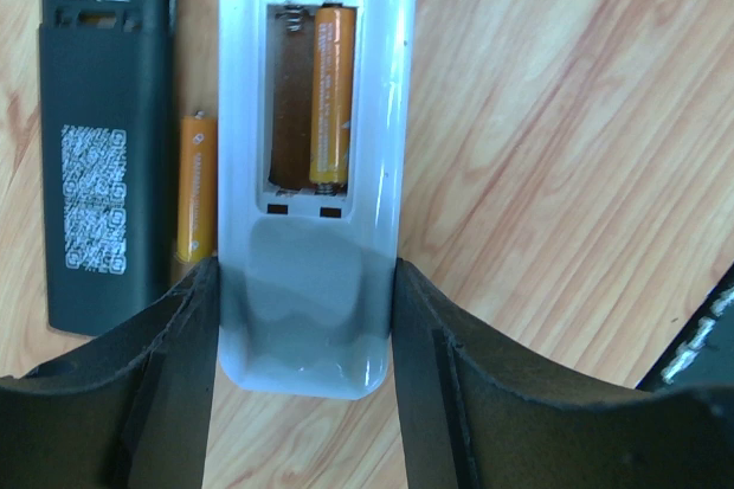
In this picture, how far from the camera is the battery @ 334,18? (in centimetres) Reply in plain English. The z-distance from the camera to the battery @ 334,18 is 12.0cm.
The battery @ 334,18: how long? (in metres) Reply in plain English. The longest side of the battery @ 334,18 is approximately 0.044m.
